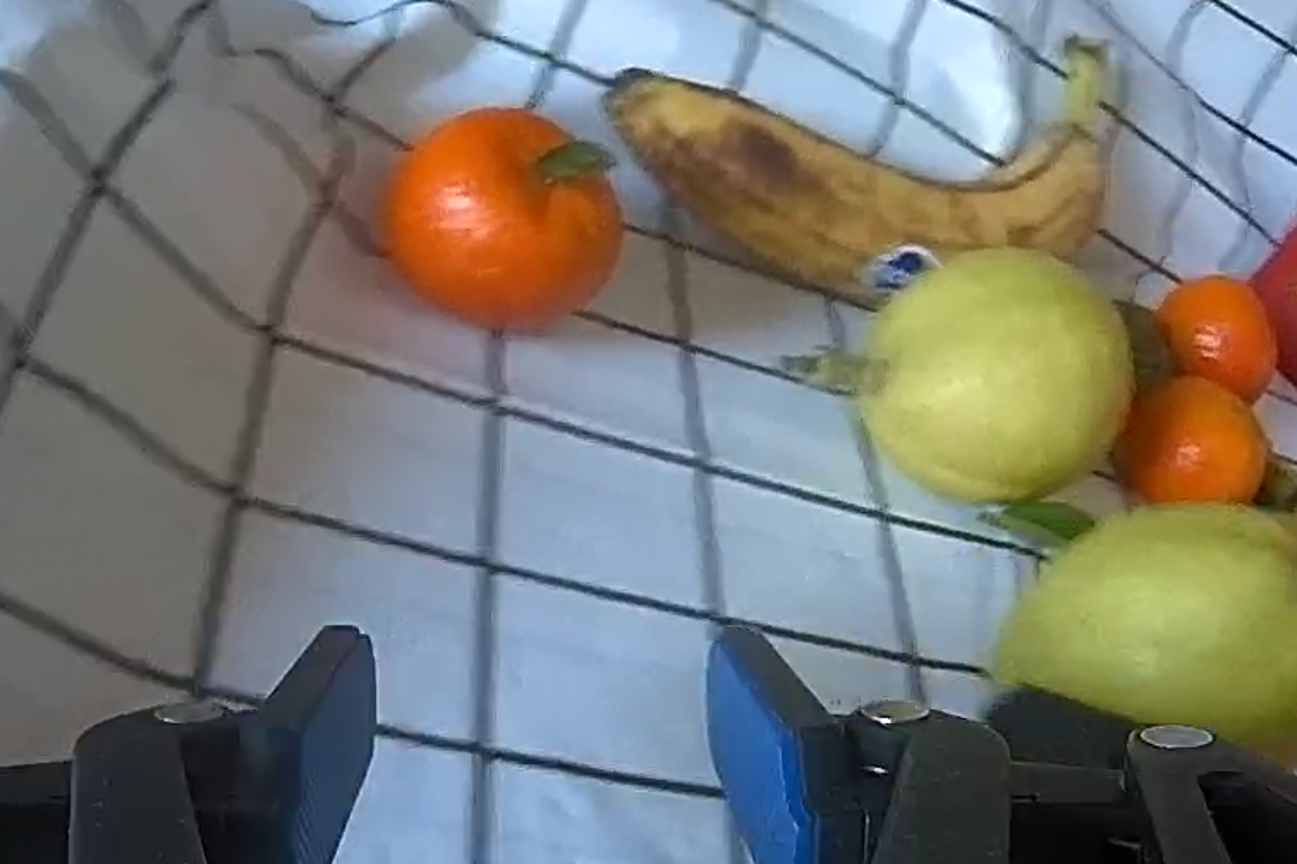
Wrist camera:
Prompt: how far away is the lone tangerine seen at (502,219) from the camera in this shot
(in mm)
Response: Approx. 252 mm

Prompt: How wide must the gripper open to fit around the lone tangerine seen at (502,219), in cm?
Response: Approx. 4.9 cm

